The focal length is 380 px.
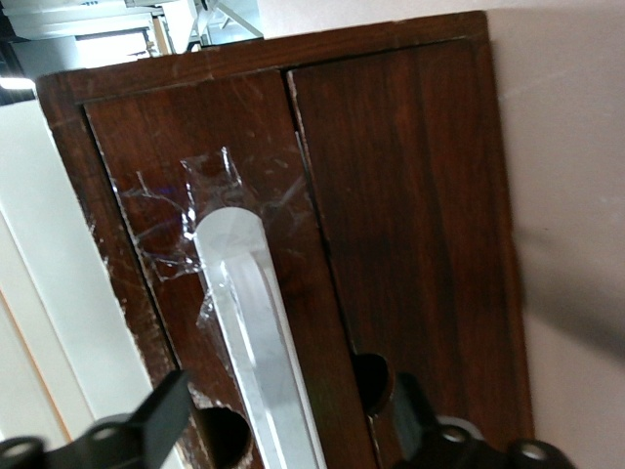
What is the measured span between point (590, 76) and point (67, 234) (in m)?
0.224

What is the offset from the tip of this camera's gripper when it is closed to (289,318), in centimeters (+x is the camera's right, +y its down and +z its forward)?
(0.0, -1.5, 1.9)

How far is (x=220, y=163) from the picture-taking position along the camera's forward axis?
15.9 centimetres

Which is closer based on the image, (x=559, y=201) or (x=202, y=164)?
(x=202, y=164)

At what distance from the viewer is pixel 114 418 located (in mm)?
181

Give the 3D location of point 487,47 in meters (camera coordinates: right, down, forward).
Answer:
(0.087, -0.097, 0.189)

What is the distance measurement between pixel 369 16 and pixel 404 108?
147 millimetres

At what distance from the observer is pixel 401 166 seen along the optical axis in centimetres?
18.7

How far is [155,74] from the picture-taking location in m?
0.146

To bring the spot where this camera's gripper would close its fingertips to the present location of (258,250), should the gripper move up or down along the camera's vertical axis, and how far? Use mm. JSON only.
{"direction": "up", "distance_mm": 48}

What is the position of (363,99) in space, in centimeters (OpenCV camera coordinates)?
(2.2, -6.4, 17.3)

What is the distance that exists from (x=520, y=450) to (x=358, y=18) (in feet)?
1.005

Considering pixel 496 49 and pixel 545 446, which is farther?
pixel 496 49

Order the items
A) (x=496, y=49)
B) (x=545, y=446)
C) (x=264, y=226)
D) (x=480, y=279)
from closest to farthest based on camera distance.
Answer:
(x=545, y=446)
(x=264, y=226)
(x=496, y=49)
(x=480, y=279)

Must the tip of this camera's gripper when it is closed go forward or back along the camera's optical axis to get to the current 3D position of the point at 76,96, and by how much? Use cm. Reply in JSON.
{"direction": "back", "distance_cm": 2.4}

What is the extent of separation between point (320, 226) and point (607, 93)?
0.127 m

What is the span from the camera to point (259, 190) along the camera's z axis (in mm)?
166

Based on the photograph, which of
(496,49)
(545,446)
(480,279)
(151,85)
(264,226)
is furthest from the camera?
(480,279)

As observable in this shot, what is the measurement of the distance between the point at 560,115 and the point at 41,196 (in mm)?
225

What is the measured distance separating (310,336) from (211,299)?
5.3cm

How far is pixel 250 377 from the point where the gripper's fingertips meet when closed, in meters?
0.019

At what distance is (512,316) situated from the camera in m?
0.233

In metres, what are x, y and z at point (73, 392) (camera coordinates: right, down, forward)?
(-0.110, 0.070, 0.172)

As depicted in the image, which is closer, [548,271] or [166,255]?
[166,255]

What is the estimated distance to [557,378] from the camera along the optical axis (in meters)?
0.225

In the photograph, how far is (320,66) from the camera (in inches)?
6.43

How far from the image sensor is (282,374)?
0.541ft
